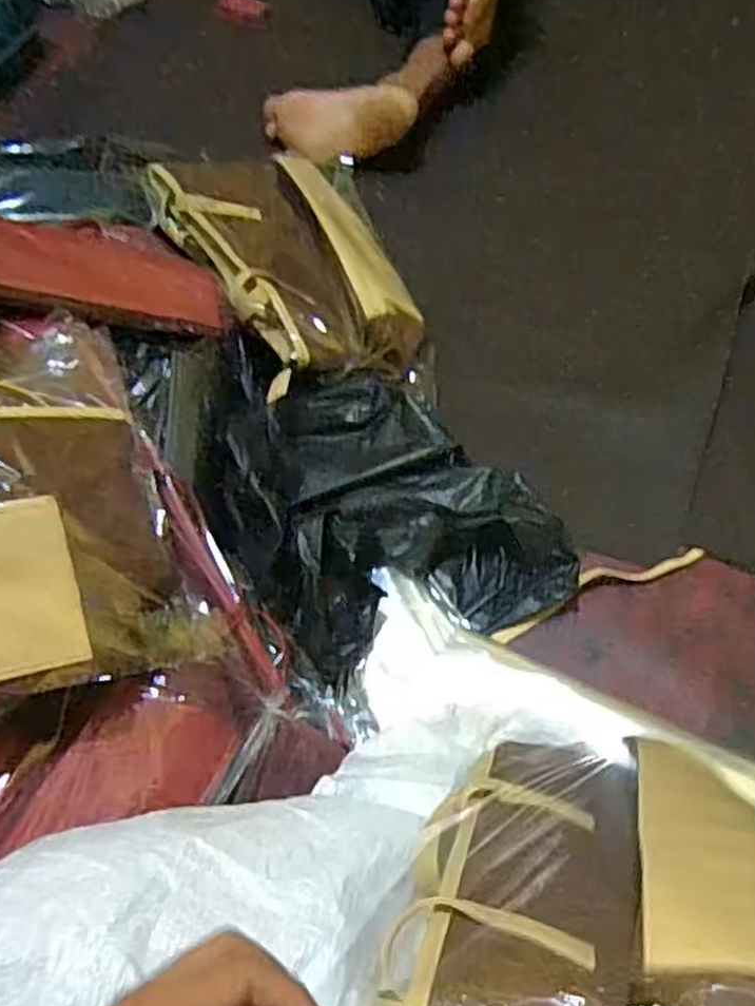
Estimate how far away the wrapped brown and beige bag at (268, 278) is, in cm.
89.1
